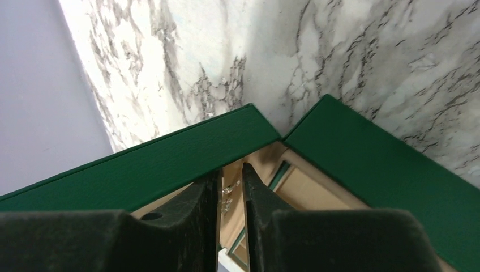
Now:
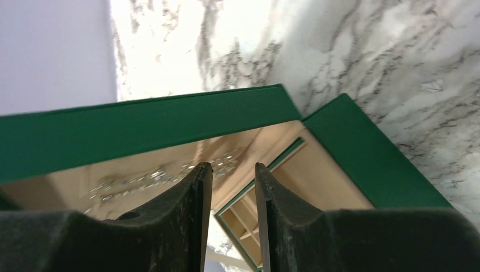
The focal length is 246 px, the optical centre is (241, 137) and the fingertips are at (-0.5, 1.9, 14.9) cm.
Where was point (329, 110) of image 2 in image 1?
[313, 119]
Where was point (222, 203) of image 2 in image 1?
[230, 240]
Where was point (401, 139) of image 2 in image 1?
[405, 131]
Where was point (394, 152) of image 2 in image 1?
[401, 148]
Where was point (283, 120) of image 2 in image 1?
[264, 144]
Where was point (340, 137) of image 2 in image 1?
[332, 147]
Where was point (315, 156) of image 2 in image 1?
[309, 177]
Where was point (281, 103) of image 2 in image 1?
[258, 124]
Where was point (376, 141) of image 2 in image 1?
[376, 140]
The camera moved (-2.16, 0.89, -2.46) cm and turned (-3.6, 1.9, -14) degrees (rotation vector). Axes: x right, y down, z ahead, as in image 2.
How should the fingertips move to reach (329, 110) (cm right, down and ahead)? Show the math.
In image 1: (313, 119)
Lens distortion: small
Without the rotation = (313, 119) rotated by (3.6, -1.9, 14) degrees = (309, 121)
Shift in x = 309 − 329 = -20 px
Pixels from centre = 309 − 241 = 68 px
Depth = (focal length × move right − pixels from centre × move ahead) ÷ shift = (246 × (-2.16) − 68 × (-2.46)) ÷ (-20) = (-531.36 − (-167.28)) ÷ (-20) = -364.08 ÷ (-20) = 18.2 cm
Right of the camera = (x − centre x) × depth ÷ focal length = (329 − 241) × 18.2 ÷ 246 = 6.5 cm
Down from the camera = (y − centre y) × depth ÷ focal length = (110 − 137) × 18.2 ÷ 246 = -2.0 cm
From the fingertips = (right, down, depth) − fingertips = (6.5, -2.0, 18.2) − (-0.5, 1.9, 14.9) = (7.0, -3.9, 3.3) cm
Between the fingers? no
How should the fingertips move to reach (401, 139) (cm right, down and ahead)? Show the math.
In image 1: (405, 131)
Lens distortion: small
Without the rotation = (405, 131) rotated by (3.6, -1.9, 14) degrees = (392, 154)
Shift in y = 154 − 139 = 15 px
Pixels from centre = 154 − 137 = 17 px
Depth = (focal length × move down − pixels from centre × move ahead) ÷ shift = (246 × 0.89 − 17 × (-2.46)) ÷ 15 = (218.94 − (-41.82)) ÷ 15 = 260.76 ÷ 15 = 17.4 cm
Right of the camera ≈ 11.5 cm
Down from the camera ≈ 0.2 cm
From the fingertips = (right, down, depth) − fingertips = (11.5, 0.2, 17.4) − (-0.5, 1.9, 14.9) = (12.0, -1.7, 2.5) cm
Between the fingers? no
